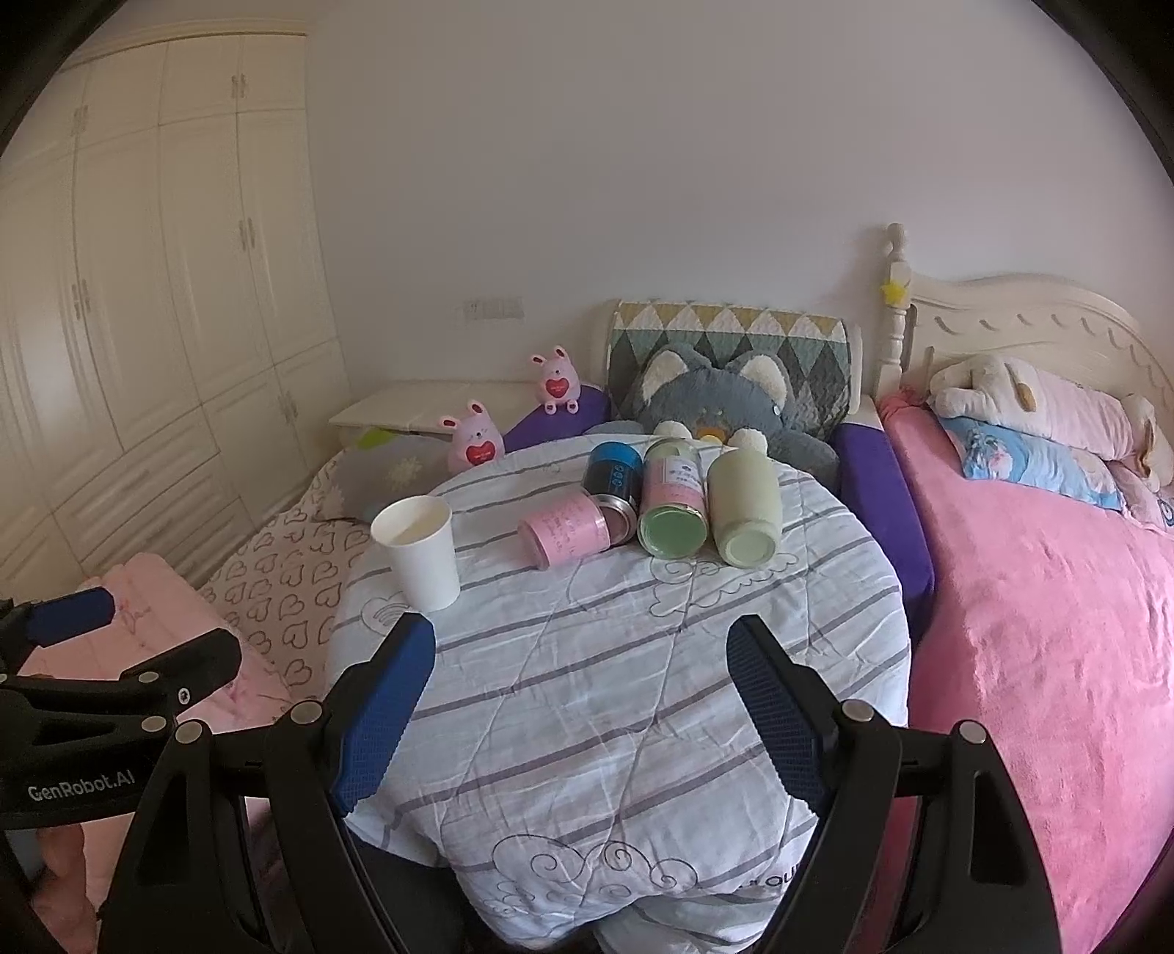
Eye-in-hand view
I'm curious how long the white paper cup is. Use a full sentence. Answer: The true length of the white paper cup, not its pixel size, is 4 in.
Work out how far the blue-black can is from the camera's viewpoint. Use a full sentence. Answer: Seen from the camera, the blue-black can lies at a depth of 18 in.
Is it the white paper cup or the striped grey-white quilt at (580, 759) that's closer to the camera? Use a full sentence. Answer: In this photo, of the white paper cup and the striped grey-white quilt, the one closer to the camera is the striped grey-white quilt.
